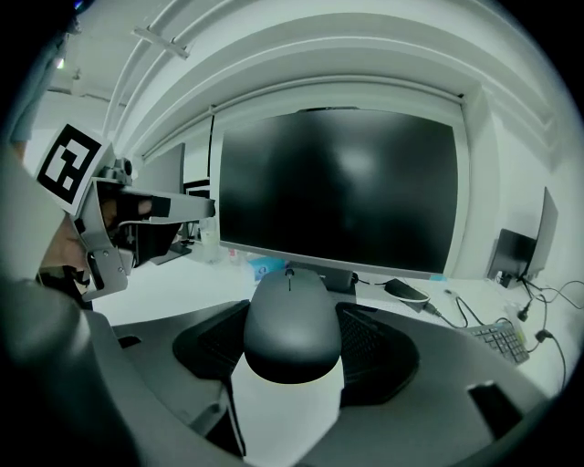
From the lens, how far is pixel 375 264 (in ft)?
0.760

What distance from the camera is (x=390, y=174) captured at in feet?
0.653

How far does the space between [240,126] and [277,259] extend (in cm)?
37.3

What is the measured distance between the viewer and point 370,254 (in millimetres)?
232

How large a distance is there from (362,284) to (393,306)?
11.7 centimetres

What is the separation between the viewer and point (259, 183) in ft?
0.921

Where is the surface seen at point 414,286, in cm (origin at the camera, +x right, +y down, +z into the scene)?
(38.6, 16.6, 34.0)

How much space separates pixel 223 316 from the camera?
0.061 m

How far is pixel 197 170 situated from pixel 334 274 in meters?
1.238

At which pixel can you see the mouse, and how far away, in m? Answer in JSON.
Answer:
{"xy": [290, 314], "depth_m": 0.070}

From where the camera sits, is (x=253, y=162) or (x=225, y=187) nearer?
(x=253, y=162)

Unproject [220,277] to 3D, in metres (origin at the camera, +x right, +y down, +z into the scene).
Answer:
(-0.230, 0.135, 0.393)

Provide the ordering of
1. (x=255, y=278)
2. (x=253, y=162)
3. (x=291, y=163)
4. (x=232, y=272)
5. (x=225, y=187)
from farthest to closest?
1. (x=232, y=272)
2. (x=255, y=278)
3. (x=225, y=187)
4. (x=253, y=162)
5. (x=291, y=163)

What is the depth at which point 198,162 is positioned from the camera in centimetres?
91.3

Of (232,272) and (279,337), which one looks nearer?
(279,337)

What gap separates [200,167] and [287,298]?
126.0 centimetres

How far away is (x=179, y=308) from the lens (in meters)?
0.244

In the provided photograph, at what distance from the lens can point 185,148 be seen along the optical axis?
93.5cm
